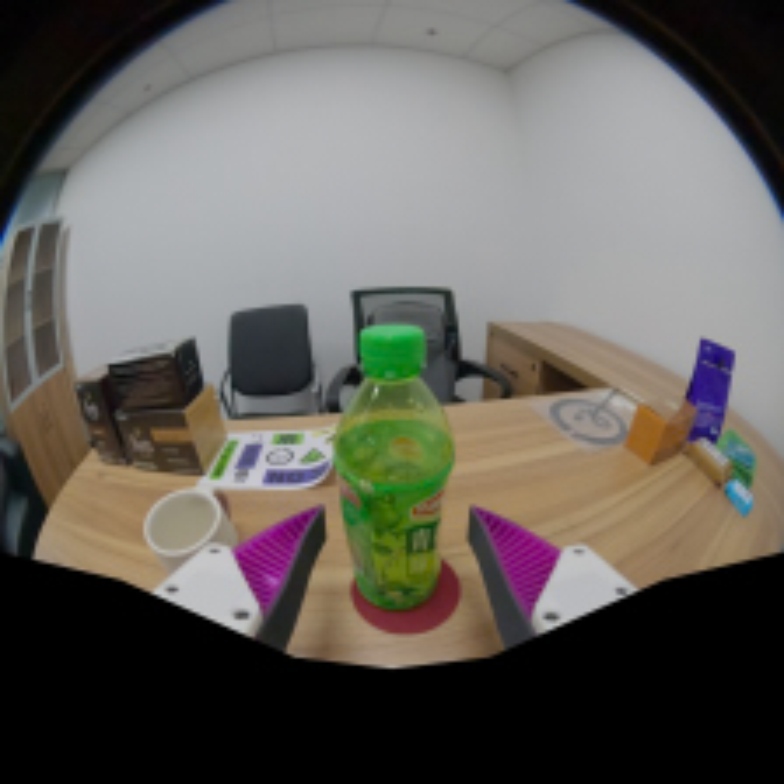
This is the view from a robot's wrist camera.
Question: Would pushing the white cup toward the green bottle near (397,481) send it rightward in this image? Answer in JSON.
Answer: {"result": "yes"}

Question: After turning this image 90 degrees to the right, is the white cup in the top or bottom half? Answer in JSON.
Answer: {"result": "top"}

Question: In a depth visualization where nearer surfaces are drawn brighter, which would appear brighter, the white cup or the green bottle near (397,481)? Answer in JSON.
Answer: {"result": "the green bottle"}

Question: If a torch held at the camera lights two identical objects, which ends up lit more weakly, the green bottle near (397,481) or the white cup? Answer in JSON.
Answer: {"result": "the white cup"}

